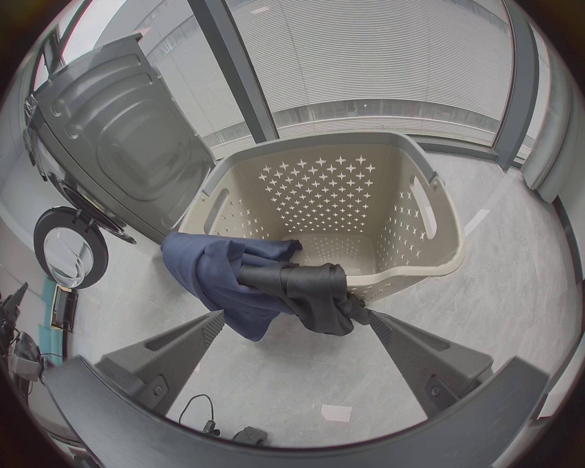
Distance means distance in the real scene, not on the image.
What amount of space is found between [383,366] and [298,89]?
1.128 meters

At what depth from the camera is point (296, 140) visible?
281 mm

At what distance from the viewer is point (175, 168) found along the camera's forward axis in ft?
1.337

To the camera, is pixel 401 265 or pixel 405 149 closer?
pixel 405 149

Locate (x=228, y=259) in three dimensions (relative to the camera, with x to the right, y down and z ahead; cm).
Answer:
(-7.1, 2.9, 16.6)

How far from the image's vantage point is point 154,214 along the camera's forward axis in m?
0.357

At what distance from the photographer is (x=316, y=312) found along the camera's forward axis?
0.199 meters

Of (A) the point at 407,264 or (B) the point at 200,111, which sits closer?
(A) the point at 407,264

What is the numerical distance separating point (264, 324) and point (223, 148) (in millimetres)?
1114

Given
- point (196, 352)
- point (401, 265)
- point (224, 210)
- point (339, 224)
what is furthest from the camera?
point (339, 224)

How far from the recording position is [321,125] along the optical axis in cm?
77.0

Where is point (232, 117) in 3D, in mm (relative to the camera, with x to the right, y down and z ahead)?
(-347, -671, 757)

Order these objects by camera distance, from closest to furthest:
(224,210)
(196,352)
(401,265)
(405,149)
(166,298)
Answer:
(196,352) → (405,149) → (401,265) → (224,210) → (166,298)

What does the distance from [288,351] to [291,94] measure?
1071 mm

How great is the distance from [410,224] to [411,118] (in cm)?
83.4

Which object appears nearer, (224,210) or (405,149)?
(405,149)

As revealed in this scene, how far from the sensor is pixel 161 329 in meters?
0.518

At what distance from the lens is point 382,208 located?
36.2 cm

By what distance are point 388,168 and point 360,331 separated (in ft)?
1.357

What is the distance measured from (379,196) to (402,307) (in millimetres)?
323

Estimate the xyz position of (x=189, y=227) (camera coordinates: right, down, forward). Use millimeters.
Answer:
(-175, -9, 238)

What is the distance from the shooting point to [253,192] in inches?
15.51

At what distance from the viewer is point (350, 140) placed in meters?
0.259
